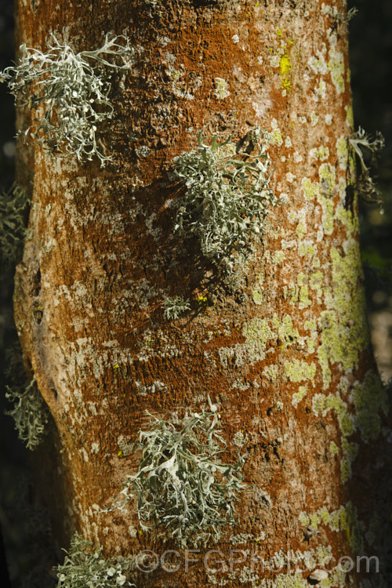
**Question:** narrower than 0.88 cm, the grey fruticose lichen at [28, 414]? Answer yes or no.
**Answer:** No.

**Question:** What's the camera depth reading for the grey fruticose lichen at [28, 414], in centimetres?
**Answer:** 33.6 cm.

